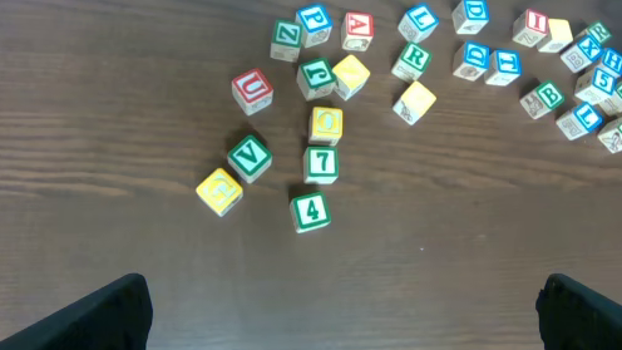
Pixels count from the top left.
estimated width of the wooden block at (220, 191) = 3.4 centimeters.
depth reading for the yellow block at (351, 72) = 42.6 centimeters.
